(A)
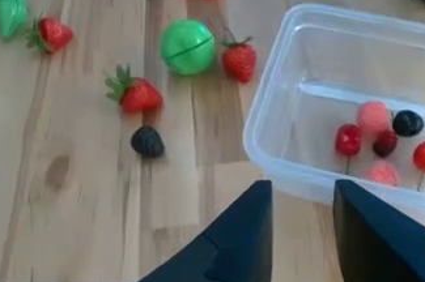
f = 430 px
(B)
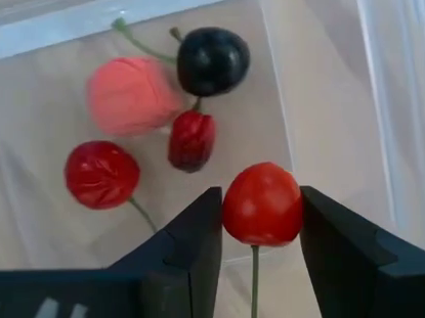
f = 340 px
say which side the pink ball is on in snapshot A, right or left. Right
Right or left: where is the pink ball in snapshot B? Left
